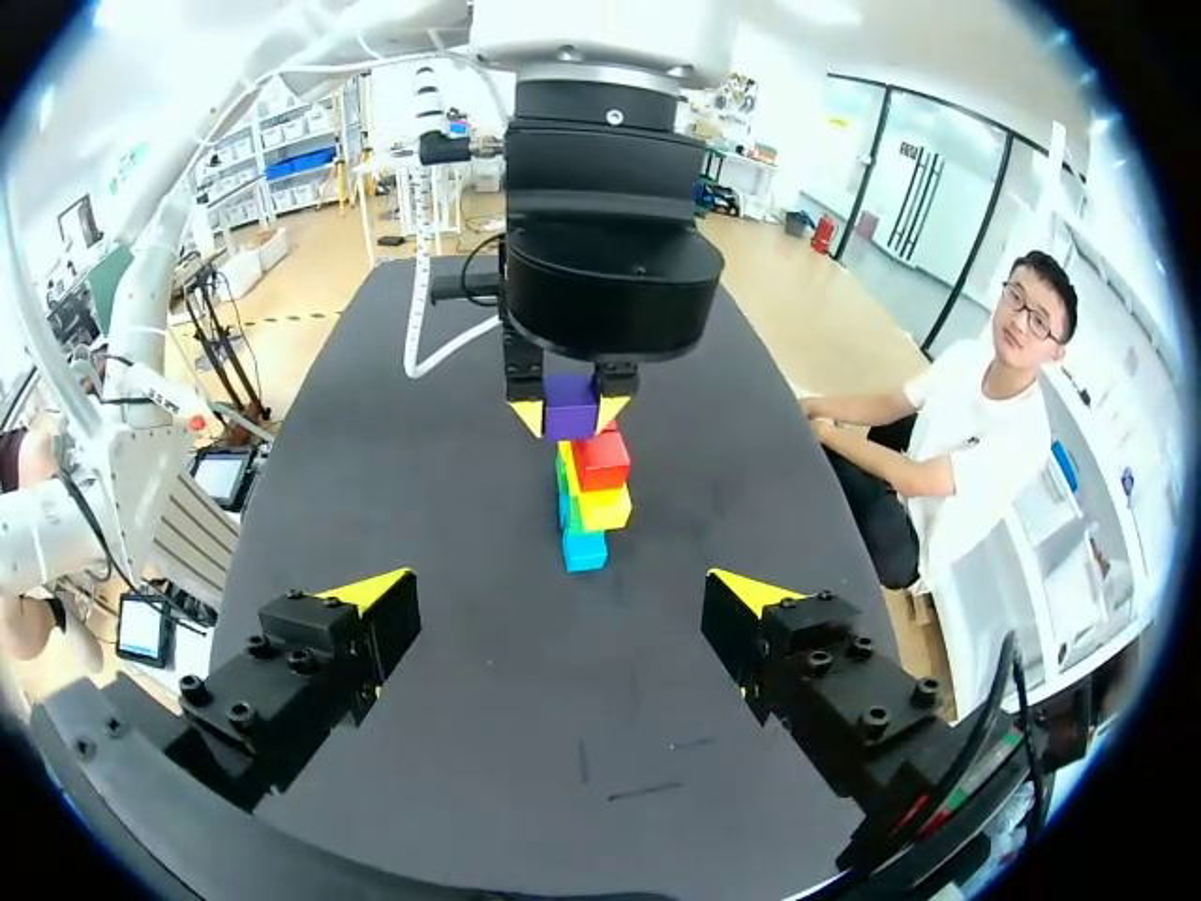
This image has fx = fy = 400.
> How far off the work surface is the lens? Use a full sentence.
The lens's height over the work surface is 0.319 meters.
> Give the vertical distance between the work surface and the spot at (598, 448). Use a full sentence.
Measured up from the work surface, the spot at (598, 448) is at 0.115 meters.
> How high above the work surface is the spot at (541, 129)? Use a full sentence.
Relative to the work surface, the height of the spot at (541, 129) is 0.306 meters.
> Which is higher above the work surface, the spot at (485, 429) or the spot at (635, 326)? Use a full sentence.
Of the spot at (485, 429) and the spot at (635, 326), the spot at (635, 326) is higher.
